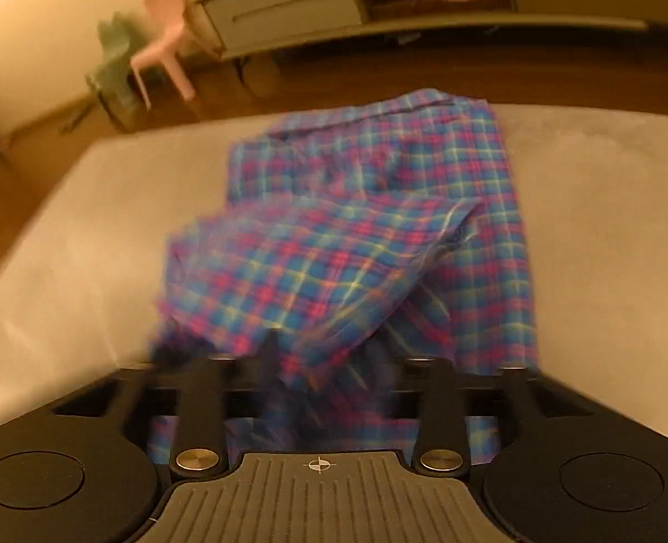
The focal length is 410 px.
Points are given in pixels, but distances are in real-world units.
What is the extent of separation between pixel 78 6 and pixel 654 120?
2.71 m

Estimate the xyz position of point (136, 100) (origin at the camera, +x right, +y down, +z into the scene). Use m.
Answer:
(-1.162, -1.002, 2.086)

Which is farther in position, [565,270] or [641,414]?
[565,270]

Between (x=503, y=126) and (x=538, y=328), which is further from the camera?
(x=503, y=126)

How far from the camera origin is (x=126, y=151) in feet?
1.88

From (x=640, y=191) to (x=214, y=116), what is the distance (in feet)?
5.69

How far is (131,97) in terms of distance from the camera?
2.04 meters

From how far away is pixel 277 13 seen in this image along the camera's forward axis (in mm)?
1373

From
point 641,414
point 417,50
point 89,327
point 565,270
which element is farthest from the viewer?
point 417,50

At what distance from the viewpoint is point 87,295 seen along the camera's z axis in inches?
15.40

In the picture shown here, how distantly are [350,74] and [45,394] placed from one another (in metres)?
1.56

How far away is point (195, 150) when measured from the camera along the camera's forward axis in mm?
506

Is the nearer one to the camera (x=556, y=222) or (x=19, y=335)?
(x=556, y=222)

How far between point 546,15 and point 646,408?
1.34 metres

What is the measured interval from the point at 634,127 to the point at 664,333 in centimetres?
23.0

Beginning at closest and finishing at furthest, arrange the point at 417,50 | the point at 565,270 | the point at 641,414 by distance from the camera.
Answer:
the point at 641,414 < the point at 565,270 < the point at 417,50

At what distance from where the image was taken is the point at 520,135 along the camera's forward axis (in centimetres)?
35.3

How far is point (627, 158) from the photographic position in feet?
0.98

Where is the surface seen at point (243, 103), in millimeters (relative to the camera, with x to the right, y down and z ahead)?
(-392, -723, 1660)

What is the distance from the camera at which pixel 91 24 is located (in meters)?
1.83

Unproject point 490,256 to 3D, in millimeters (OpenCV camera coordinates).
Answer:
(113, -10, 285)

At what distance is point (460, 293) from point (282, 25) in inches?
60.04

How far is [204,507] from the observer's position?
0.05 metres
